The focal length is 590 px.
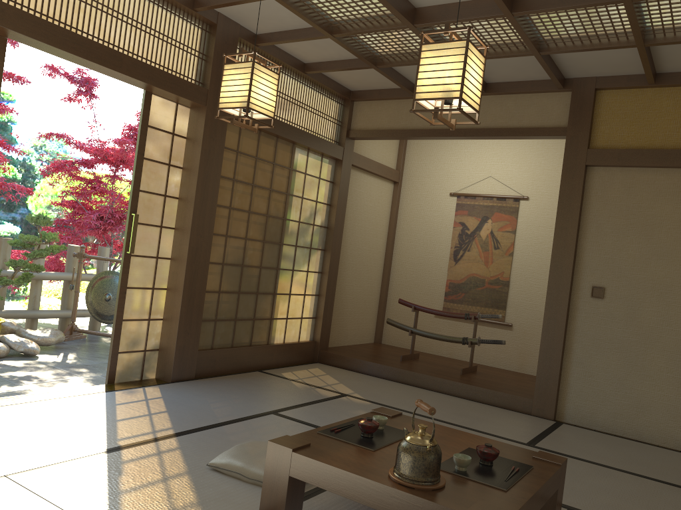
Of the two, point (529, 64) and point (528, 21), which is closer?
point (528, 21)

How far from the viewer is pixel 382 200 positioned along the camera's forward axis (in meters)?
7.42

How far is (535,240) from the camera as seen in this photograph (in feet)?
21.9

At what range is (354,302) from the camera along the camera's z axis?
7.10 m

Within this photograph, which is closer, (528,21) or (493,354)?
(528,21)

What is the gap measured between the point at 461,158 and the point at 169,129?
382 cm

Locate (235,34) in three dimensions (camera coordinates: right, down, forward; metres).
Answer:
(-0.88, -1.84, 4.90)

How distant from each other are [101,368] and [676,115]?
17.6 ft

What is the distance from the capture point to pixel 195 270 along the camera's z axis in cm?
480

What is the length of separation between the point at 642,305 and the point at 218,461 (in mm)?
3659

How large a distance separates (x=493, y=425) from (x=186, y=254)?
278 cm

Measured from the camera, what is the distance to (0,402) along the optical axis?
3664 millimetres

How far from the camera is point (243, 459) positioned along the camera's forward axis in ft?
9.75

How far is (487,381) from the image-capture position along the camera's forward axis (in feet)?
19.1

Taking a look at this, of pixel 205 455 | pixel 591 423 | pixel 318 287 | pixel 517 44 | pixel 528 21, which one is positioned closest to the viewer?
pixel 205 455

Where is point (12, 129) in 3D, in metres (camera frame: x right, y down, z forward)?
(-5.31, -2.04, 9.56)

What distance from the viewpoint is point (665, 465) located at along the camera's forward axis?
4125 millimetres

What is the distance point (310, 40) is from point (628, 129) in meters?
2.78

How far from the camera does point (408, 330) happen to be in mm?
6533

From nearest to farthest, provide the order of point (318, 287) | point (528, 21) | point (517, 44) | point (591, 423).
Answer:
point (528, 21) → point (517, 44) → point (591, 423) → point (318, 287)

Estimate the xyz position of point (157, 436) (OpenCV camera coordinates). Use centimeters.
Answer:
(-105, 104, 338)

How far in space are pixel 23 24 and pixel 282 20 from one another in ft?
6.43
